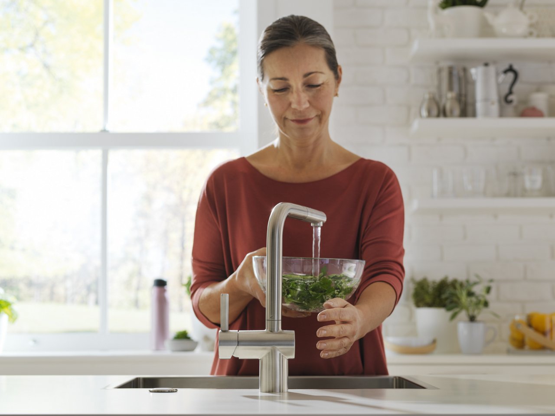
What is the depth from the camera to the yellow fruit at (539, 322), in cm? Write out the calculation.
Edges: (545, 313), (545, 335)
Actual size across the line of sight ≈ 9.4 cm
Size in pixels = 335 − 313 = 22 px
Focal length ≈ 650 px
Depth = focal length × actual size / size in pixels = 650 × 9.4 / 22 = 277.7 cm
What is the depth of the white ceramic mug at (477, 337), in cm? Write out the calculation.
Edges: (457, 332), (497, 332)
Actual size across the line of sight ≈ 16.7 cm
Size in pixels = 497 − 457 = 40 px
Depth = focal length × actual size / size in pixels = 650 × 16.7 / 40 = 271.4 cm
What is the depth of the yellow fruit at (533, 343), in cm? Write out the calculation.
Edges: (524, 338), (543, 348)
Actual size across the line of sight ≈ 9.2 cm
Size in pixels = √((543 − 524)² + (348 − 338)²) = 21 px
Depth = focal length × actual size / size in pixels = 650 × 9.2 / 21 = 284.8 cm
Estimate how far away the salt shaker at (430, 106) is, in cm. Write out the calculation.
Edges: (429, 91), (429, 117)
Actual size across the line of sight ≈ 11.9 cm
Size in pixels = 117 − 91 = 26 px
Depth = focal length × actual size / size in pixels = 650 × 11.9 / 26 = 297.5 cm
